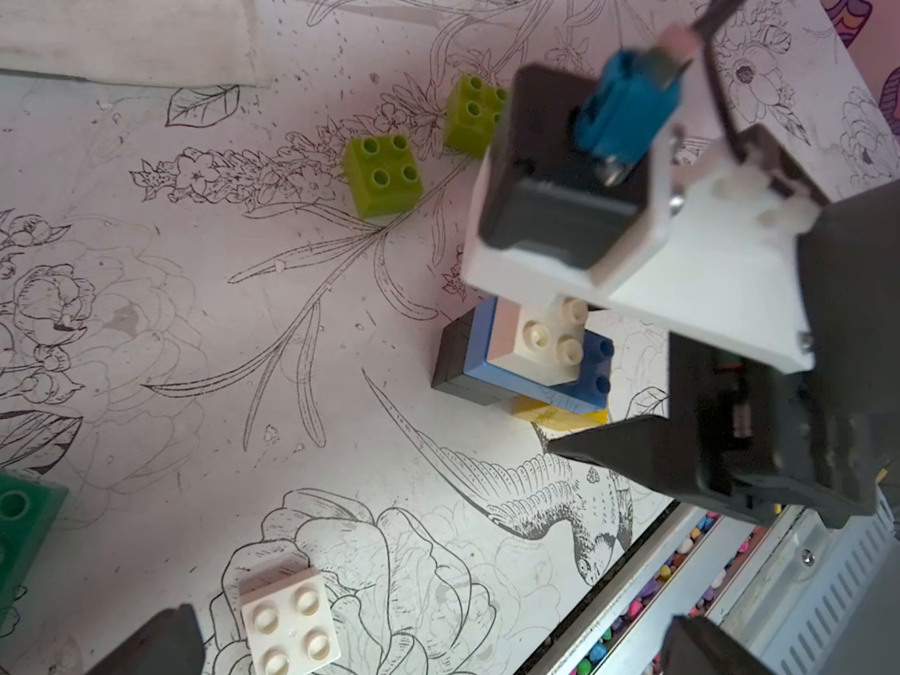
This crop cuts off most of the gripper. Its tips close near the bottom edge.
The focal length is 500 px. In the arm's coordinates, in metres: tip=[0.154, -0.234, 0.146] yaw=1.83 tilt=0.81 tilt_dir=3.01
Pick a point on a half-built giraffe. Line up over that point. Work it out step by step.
Half-built giraffe: pixel (549, 357)
Going straight down, the gripper lands at: (321, 565)
Error right in the image ≈ 0.068 m
Error up in the image ≈ 0.075 m
Image right, in the arm's axes = (cos(yaw), sin(yaw)) = (cos(1.83), sin(1.83)) = (-0.256, 0.967)
Image up, in the arm's axes = (-sin(yaw), cos(yaw)) = (-0.967, -0.256)
Move = error right × image right + error up × image up = 0.068 × (-0.256, 0.967) + 0.075 × (-0.967, -0.256) = (-0.090, 0.047) m
Target = tip + move = (0.154, -0.234) + (-0.090, 0.047) = (0.064, -0.187) m
Distance to move = √((-0.090)² + 0.047²) = 0.102 m
Lined up to begin with (within 0.02 m)? 0.102 ≥ 0.02, so no
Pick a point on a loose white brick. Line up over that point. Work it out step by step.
Loose white brick: pixel (286, 631)
Going straight down, the gripper lands at: (321, 565)
Error right in the image ≈ -0.016 m
Error up in the image ≈ -0.020 m
Image right, in the arm's axes = (cos(yaw), sin(yaw)) = (cos(1.83), sin(1.83)) = (-0.256, 0.967)
Image up, in the arm's axes = (-sin(yaw), cos(yaw)) = (-0.967, -0.256)
Move = error right × image right + error up × image up = -0.016 × (-0.256, 0.967) + (-0.020) × (-0.967, -0.256) = (0.023, -0.010) m
Target = tip + move = (0.154, -0.234) + (0.023, -0.010) = (0.177, -0.244) m
Distance to move = √(0.023² + (-0.010)²) = 0.025 m
Lined up to begin with (within 0.02 m)? 0.025 ≥ 0.02, so no
